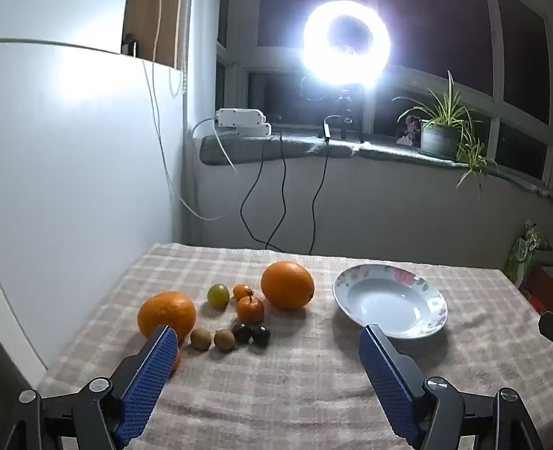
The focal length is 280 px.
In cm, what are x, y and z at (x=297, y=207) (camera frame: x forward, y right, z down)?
(79.1, 6.1, -5.0)

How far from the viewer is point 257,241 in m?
0.835

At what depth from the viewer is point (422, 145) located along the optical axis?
806 millimetres

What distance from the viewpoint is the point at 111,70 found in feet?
1.212

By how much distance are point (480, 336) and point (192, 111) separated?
890mm

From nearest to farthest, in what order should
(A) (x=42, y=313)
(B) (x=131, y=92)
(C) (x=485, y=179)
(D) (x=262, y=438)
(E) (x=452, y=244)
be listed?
(D) (x=262, y=438) < (A) (x=42, y=313) < (B) (x=131, y=92) < (C) (x=485, y=179) < (E) (x=452, y=244)

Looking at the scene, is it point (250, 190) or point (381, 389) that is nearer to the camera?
point (381, 389)

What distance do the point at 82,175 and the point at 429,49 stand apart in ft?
5.720

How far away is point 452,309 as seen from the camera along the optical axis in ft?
1.310

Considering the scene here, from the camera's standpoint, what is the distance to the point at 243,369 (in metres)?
0.294

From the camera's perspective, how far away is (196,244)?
0.879 m

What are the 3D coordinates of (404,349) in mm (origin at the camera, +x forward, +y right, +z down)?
(322, 177, 165)

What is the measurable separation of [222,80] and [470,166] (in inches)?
48.48

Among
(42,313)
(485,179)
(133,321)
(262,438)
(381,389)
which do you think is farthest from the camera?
(485,179)

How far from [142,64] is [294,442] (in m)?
0.674

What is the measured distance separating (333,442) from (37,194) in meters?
0.454

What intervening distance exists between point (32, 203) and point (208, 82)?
0.793 m

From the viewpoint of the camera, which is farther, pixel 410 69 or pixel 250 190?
pixel 410 69

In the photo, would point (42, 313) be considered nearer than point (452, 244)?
Yes

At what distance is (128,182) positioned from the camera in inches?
19.41

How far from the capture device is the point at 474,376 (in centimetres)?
26.3

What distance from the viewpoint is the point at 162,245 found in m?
0.565

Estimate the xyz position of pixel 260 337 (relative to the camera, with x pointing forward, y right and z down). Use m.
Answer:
(0.330, -0.019, 0.141)
